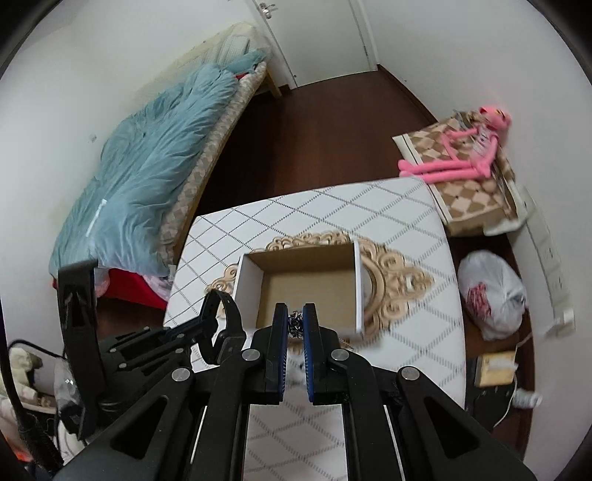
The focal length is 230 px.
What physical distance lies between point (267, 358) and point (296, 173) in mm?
1221

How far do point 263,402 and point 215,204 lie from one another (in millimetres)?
1391

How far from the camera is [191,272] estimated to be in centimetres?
48.5

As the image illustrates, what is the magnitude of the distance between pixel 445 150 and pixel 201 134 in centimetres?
95.0

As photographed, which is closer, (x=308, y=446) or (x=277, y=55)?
(x=308, y=446)

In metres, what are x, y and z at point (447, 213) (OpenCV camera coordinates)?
(0.460, -0.116, 0.568)

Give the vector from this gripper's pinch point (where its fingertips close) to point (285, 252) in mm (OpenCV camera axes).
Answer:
(-13, -35, 214)

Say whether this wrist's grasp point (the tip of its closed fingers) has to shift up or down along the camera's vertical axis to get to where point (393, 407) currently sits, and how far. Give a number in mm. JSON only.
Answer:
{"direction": "down", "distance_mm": 17}

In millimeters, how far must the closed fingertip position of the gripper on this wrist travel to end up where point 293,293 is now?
242

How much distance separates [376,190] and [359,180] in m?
0.68

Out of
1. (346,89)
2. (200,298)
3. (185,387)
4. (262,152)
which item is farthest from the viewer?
(346,89)

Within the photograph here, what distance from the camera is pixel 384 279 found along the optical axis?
0.33 meters

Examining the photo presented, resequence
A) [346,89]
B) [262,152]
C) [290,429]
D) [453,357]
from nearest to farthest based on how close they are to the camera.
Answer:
[453,357]
[290,429]
[262,152]
[346,89]

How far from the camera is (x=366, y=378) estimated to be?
0.212 ft

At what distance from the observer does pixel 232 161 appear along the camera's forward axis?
1.51m

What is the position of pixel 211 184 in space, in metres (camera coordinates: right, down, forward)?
(-0.575, -0.471, 1.465)

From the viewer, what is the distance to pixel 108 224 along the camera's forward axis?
0.49 m

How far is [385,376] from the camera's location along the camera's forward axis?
0.226 ft

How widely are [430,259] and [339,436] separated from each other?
0.969 ft

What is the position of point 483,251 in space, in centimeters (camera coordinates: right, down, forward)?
(63.2, -0.1, 56.9)

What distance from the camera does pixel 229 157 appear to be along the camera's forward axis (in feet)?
5.14

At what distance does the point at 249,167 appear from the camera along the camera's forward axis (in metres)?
1.40

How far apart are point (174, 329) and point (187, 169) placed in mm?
688

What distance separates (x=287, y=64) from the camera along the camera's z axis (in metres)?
1.69

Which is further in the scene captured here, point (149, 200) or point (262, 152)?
point (262, 152)

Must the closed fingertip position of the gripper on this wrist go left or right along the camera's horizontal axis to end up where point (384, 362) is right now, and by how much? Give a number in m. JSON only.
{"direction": "right", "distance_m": 0.123}

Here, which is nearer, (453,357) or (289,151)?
(453,357)
